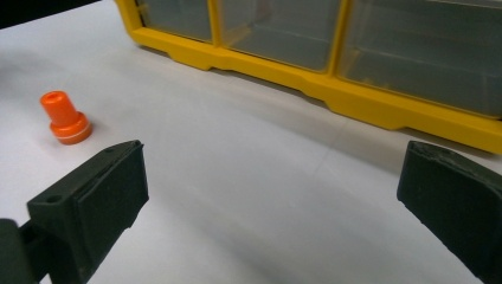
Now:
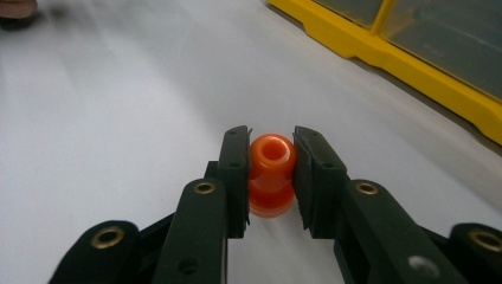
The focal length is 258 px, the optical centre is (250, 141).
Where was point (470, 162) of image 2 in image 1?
[303, 117]
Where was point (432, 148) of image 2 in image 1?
[275, 115]
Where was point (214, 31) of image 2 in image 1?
[90, 76]
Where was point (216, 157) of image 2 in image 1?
hidden
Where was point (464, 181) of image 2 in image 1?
[298, 131]
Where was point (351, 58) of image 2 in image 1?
[210, 69]
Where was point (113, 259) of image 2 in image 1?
on the gripper
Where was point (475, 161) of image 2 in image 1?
[306, 116]
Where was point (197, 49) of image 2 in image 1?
[73, 93]
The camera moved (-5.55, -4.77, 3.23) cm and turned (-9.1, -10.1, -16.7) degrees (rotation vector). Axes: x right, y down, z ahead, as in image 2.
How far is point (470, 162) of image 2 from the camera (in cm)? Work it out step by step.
In image 1: (303, 117)
Lens distortion: small
Corrected for the turn = (303, 117) rotated by (9.1, 10.1, 16.7) degrees = (365, 97)
Disparity in x = 365 − 470 = -105 px
Pixels from centre = 365 − 250 = 115 px
Depth = (focal length × move right − pixels from centre × move ahead) ÷ disparity = (258 × (-5.55) − 115 × 3.23) ÷ (-105) = (-1431.9 − 371.45) ÷ (-105) = -1803.35 ÷ (-105) = 17.2 cm
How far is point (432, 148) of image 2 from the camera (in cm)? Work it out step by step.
In image 1: (275, 115)
Lens distortion: small
Corrected for the turn = (275, 115) rotated by (9.1, 10.1, 16.7) degrees = (336, 87)
Disparity in x = 336 − 432 = -96 px
Pixels from centre = 336 − 250 = 86 px
Depth = (focal length × move right − pixels from centre × move ahead) ÷ disparity = (258 × (-5.55) − 86 × 3.23) ÷ (-96) = (-1431.9 − 277.78) ÷ (-96) = -1709.68 ÷ (-96) = 17.8 cm
